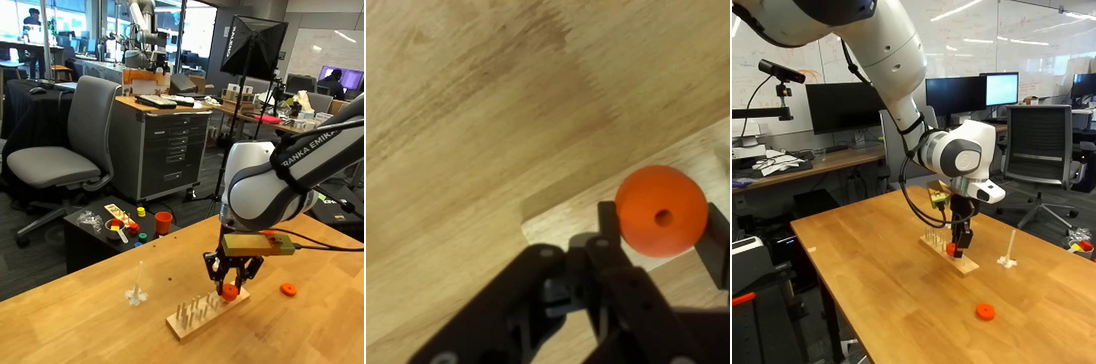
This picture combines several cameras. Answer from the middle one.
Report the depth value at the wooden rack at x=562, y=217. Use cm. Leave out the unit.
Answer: 18.9
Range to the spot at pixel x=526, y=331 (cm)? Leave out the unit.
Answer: 10.1
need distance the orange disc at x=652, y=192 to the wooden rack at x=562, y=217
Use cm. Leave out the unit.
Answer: 5.9
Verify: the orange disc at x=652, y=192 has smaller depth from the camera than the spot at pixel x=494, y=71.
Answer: yes
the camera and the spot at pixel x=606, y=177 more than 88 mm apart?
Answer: yes
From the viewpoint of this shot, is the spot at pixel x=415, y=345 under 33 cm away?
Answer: yes
